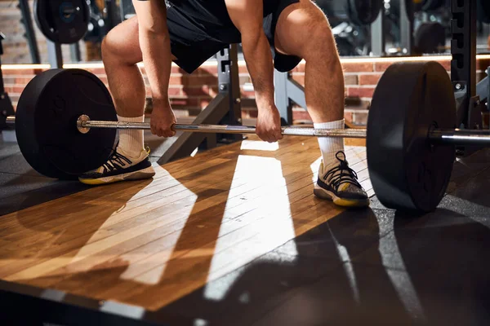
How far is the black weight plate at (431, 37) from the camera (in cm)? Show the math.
Opposite edges: (429, 22), (429, 53)
Real size ≈ 27.6 cm
Size in the image = 53 − 22 = 31 px
Focal length ≈ 620 px
Distance from the camera = focal length × real size ÷ size in the image = 620 × 27.6 ÷ 31 = 552.0 cm
